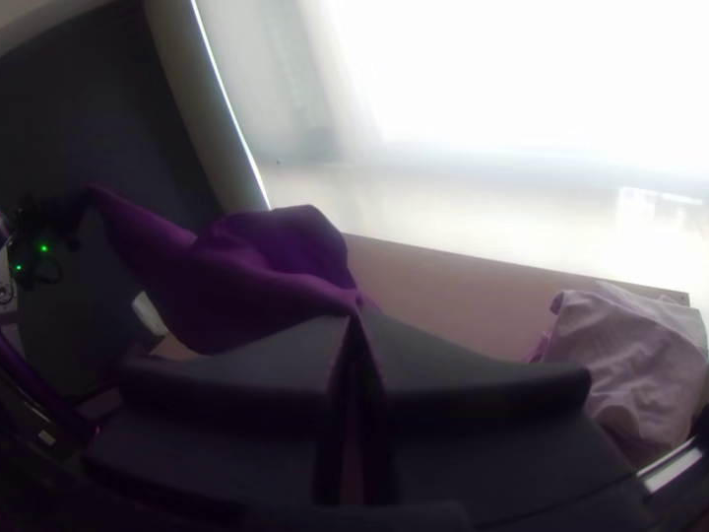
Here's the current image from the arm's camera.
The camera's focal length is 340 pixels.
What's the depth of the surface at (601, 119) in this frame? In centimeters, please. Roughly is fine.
53 centimeters.
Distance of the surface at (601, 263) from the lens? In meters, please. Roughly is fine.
0.72 meters.
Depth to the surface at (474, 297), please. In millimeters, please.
702 millimeters.
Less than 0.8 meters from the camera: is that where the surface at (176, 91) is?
No.
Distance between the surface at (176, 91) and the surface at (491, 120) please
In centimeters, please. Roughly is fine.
164 centimeters.
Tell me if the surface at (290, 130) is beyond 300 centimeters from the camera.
No.
